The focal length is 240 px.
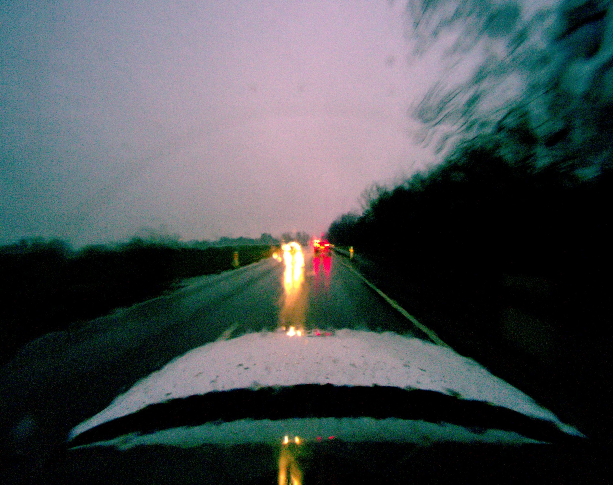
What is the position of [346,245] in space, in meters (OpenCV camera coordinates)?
(3.50, 0.25, 20.28)

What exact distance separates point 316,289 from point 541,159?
8.55 metres

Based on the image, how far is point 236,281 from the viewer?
16.8 meters

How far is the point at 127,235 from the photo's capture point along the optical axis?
1360cm

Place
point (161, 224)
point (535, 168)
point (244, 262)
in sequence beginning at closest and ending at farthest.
1. point (535, 168)
2. point (161, 224)
3. point (244, 262)

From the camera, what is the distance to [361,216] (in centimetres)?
3305

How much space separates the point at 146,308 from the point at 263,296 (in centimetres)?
292

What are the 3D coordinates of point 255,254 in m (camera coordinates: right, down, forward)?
(-5.77, 1.37, 27.60)

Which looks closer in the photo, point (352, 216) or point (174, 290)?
point (174, 290)

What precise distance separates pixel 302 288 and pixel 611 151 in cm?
1474

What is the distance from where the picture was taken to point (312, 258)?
2457 centimetres

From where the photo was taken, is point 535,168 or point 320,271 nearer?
point 535,168

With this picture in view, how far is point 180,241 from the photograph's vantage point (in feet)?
49.6

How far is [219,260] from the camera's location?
35.4m

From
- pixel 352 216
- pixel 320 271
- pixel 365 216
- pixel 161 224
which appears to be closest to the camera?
pixel 161 224

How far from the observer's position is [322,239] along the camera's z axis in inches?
968

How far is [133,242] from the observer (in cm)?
1421

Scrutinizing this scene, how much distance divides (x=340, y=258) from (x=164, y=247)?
503 inches

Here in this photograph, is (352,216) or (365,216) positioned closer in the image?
(365,216)

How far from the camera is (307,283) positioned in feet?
28.3

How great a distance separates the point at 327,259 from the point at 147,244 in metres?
15.7

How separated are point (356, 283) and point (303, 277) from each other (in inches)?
98.0

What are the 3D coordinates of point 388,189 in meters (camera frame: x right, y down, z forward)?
(6.76, -4.24, 19.21)
